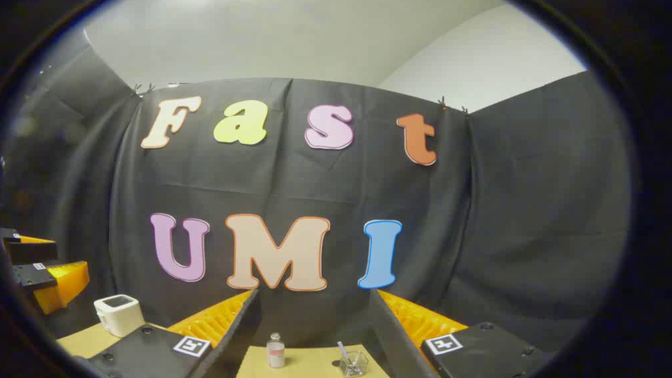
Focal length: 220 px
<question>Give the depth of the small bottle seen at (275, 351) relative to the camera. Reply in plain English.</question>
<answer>That's 48.5 cm.</answer>
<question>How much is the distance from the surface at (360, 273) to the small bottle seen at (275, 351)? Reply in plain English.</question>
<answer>Looks like 45.9 cm.</answer>
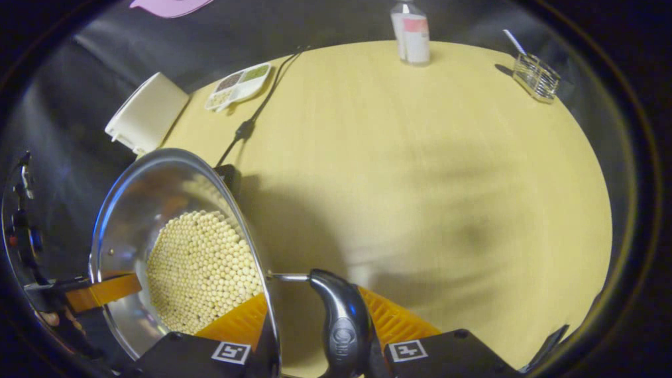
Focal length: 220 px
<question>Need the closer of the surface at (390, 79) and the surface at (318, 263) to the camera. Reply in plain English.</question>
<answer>That would be the surface at (318, 263).</answer>
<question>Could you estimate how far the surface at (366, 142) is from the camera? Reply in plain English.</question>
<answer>Looks like 28.3 cm.</answer>
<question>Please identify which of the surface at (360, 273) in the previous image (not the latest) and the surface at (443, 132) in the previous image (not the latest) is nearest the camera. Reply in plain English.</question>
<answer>It's the surface at (360, 273) in the previous image (not the latest).</answer>
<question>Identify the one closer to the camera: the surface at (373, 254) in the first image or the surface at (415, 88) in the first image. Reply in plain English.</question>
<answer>That would be the surface at (373, 254) in the first image.</answer>
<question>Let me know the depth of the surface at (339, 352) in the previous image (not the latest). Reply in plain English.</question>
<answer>Somewhere near 64.5 cm.</answer>
